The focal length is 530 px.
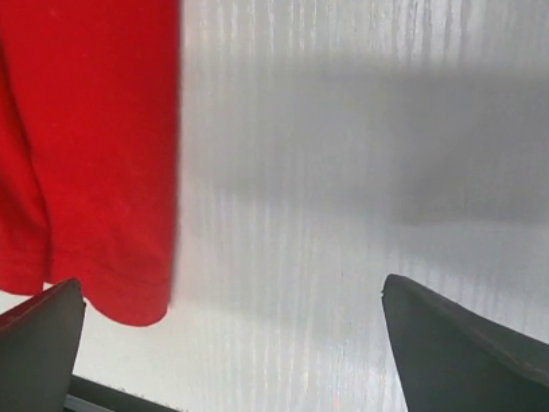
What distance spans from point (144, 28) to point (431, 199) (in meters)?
0.103

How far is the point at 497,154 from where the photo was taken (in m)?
0.147

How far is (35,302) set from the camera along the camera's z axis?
118 millimetres

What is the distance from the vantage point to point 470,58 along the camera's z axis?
14.1 cm

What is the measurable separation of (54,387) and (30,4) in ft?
0.428

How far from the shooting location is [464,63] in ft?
0.465

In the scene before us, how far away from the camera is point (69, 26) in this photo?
17.6 centimetres

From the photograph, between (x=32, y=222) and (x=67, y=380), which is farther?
(x=32, y=222)

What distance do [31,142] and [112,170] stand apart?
0.038 meters

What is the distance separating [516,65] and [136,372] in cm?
19.8

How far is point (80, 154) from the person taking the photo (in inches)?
7.73

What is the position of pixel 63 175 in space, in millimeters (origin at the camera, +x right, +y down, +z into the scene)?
(-83, -12, 203)

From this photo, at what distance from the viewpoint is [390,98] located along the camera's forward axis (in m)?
0.152

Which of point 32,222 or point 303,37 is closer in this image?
point 303,37

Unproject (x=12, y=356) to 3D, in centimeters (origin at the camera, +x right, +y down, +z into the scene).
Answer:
(-5.2, 3.0, 9.9)

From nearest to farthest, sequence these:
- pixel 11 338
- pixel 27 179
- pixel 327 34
pixel 11 338 → pixel 327 34 → pixel 27 179

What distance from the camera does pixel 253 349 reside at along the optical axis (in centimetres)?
20.7

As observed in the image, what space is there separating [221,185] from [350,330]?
68mm

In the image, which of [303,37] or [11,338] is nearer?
[11,338]

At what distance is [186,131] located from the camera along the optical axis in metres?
0.182

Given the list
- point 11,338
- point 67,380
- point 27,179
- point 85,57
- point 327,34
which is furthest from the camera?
point 27,179

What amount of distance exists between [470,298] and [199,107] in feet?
0.347

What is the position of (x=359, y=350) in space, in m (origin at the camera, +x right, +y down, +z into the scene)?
(0.030, 0.052, 0.187)
